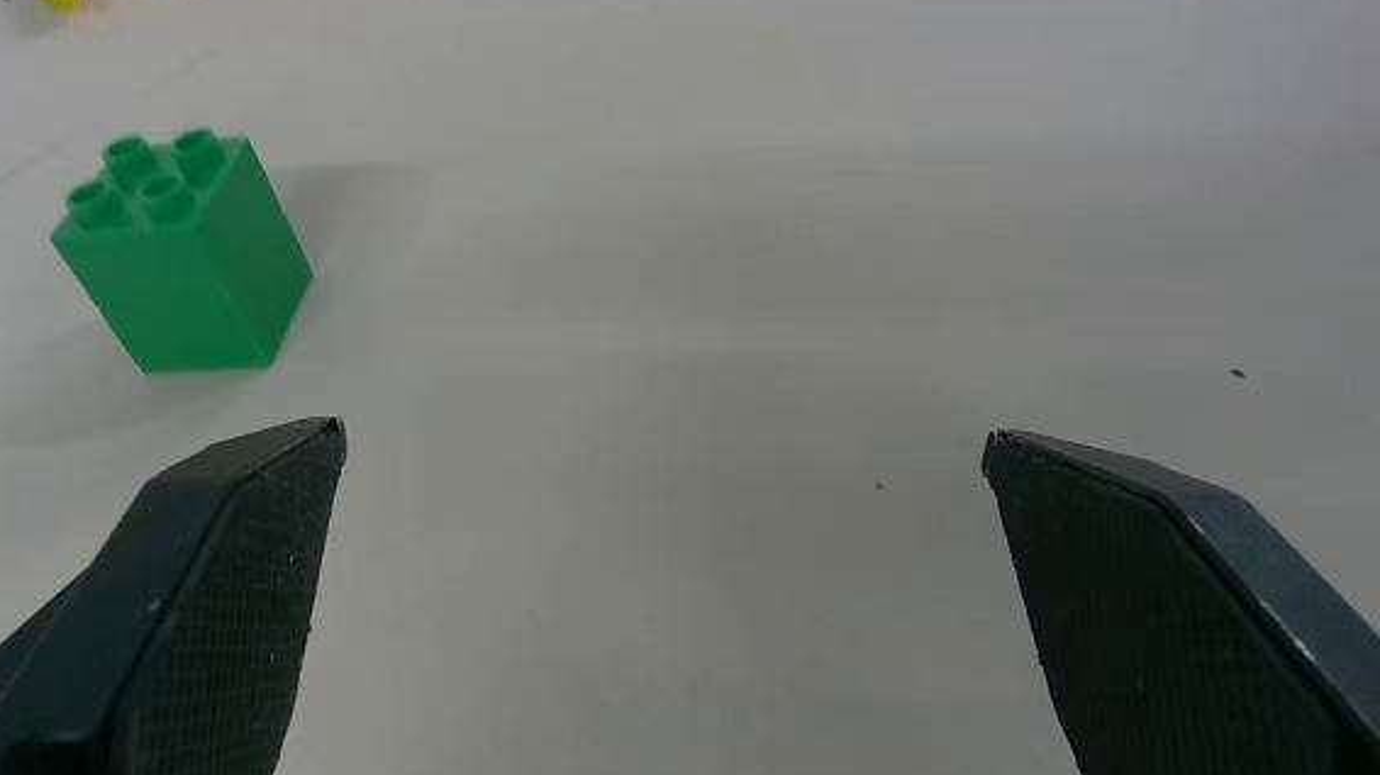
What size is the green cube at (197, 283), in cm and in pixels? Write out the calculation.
True size ≈ 5.4 cm
Endpoints: (125, 139), (238, 366)
Size in pixels = √((238 - 125)² + (366 - 139)²) = 254 px
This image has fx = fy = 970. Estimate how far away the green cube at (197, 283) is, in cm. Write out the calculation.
Depth = focal length · true size / size in pixels = 970 · 5.4 / 254 = 20.6 cm
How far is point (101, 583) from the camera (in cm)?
6.5
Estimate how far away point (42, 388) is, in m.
0.222
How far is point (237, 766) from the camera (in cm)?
7.3
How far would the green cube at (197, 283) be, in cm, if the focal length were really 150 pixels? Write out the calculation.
Depth = focal length · true size / size in pixels = 150 · 5.4 / 254 = 3.2 cm
